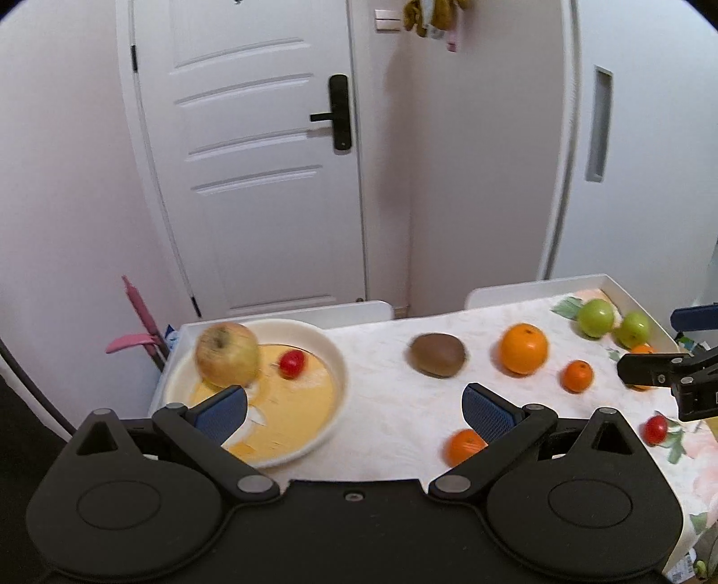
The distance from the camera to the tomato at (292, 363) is 35.1 centimeters.
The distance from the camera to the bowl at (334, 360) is 36.1 centimeters.
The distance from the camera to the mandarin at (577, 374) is 30.9 centimeters.
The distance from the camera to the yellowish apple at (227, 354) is 31.6 centimeters.
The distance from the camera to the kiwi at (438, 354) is 35.1 centimeters.
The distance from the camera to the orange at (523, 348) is 33.1 centimeters.
